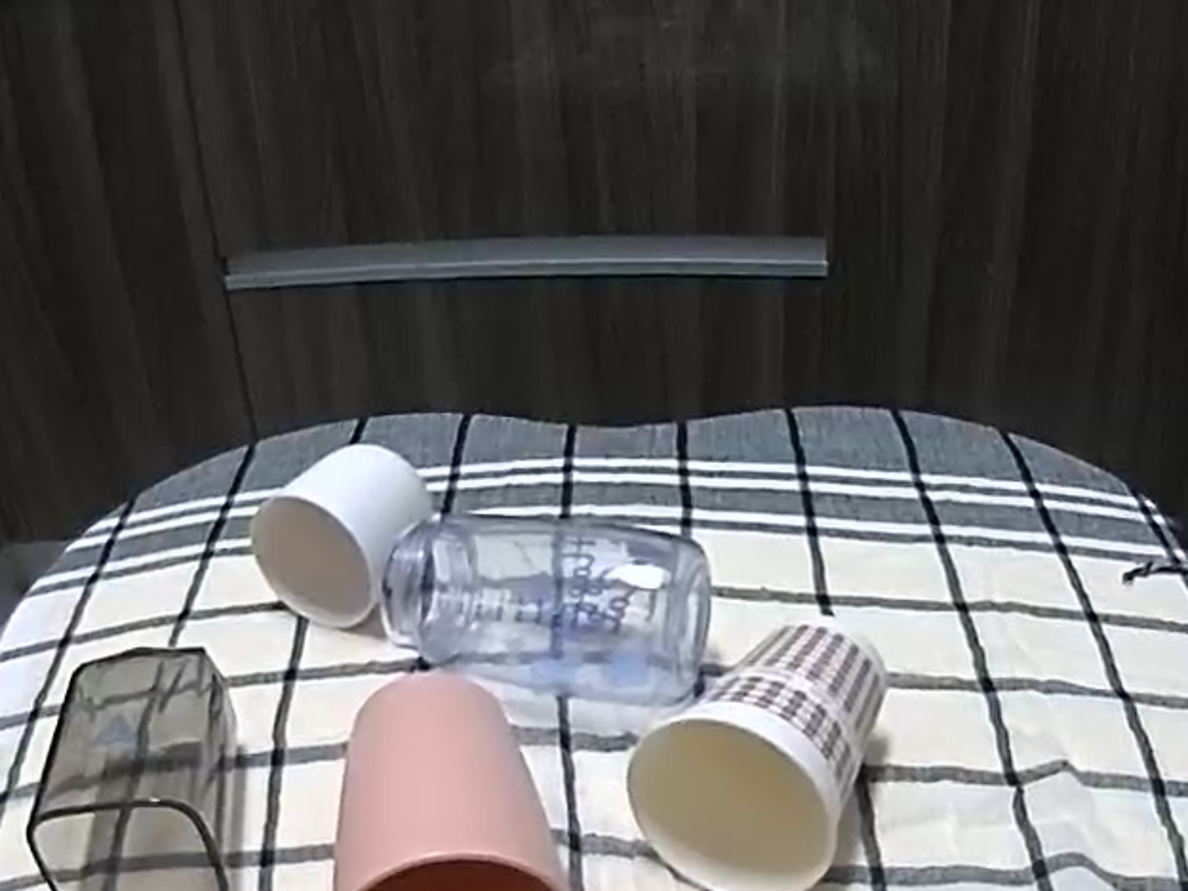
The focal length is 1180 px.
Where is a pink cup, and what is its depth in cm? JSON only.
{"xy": [446, 853], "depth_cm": 31.5}
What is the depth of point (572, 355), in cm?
112.2
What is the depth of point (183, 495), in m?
0.618
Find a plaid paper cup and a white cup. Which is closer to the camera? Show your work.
Plaid paper cup: at (760, 758), depth ≈ 36.3 cm
White cup: at (341, 534), depth ≈ 48.5 cm
Depths: 36.3 < 48.5
Answer: plaid paper cup
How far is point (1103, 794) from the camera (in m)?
0.419
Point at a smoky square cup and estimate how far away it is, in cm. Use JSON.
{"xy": [138, 787], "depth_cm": 39.1}
